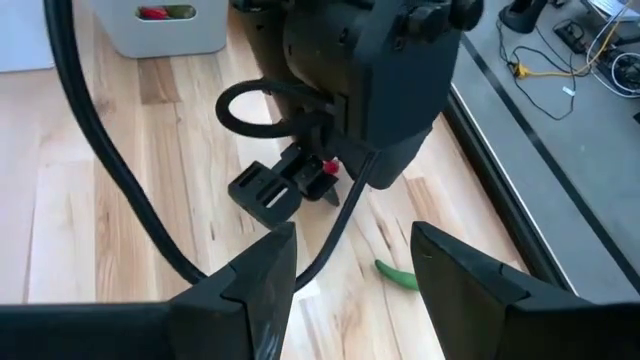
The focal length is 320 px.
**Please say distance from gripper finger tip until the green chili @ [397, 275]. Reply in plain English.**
Straight-line range from the fingertips to the green chili @ [397, 275]: 211 mm.

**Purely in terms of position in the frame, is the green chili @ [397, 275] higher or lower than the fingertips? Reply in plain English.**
The green chili @ [397, 275] is lower in the frame.

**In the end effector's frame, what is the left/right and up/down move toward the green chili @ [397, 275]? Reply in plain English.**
To line the gripper up with the green chili @ [397, 275] in its own frame, it should move 57 mm right and 131 mm down.

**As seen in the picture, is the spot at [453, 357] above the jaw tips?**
No.

